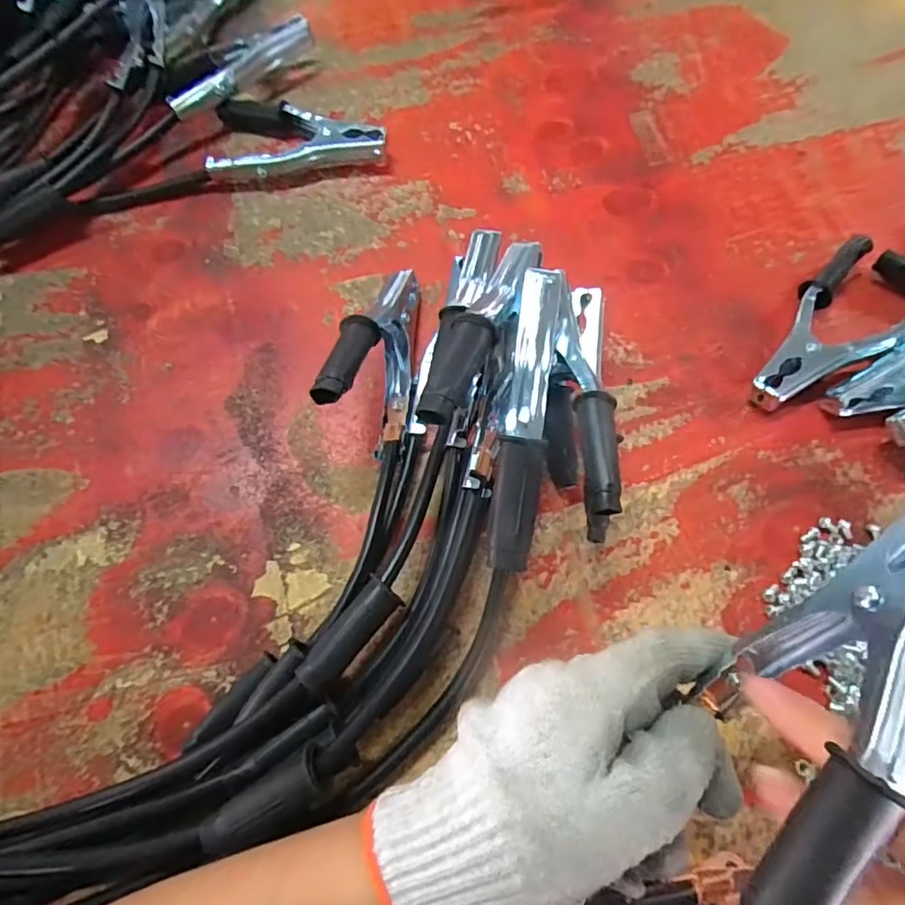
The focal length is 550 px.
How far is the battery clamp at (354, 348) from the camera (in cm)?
33.8
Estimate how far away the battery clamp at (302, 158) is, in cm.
43.9
